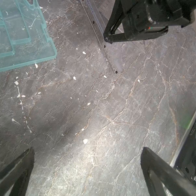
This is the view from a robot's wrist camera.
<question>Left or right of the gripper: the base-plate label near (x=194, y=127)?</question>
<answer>Right.</answer>
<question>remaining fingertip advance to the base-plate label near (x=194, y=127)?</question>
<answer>12.8 cm.</answer>
